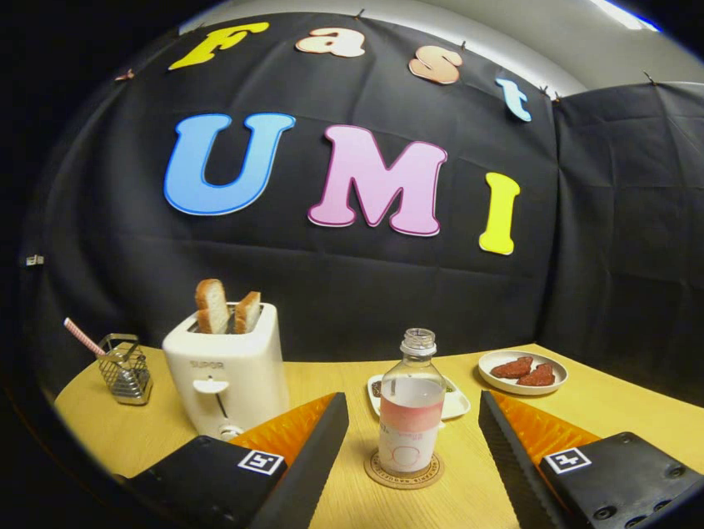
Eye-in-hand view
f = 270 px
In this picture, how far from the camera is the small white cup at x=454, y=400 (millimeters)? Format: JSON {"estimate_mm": 375}
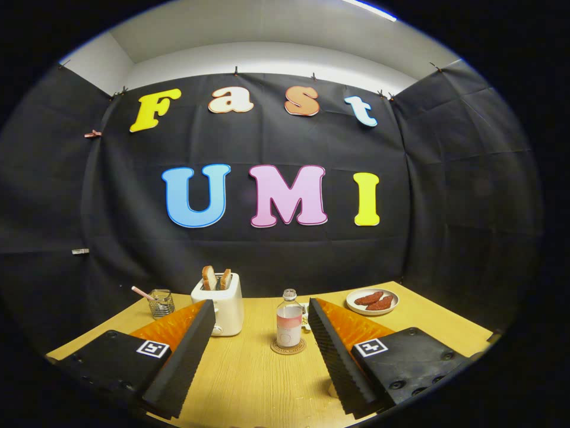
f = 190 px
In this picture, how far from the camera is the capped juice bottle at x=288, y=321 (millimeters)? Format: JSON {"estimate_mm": 371}
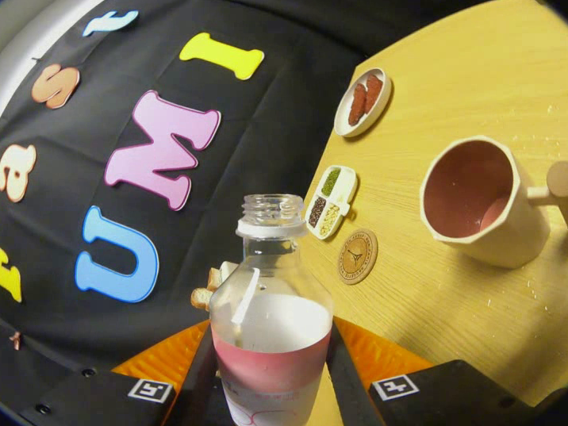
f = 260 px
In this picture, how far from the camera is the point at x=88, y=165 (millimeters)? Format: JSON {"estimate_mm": 632}
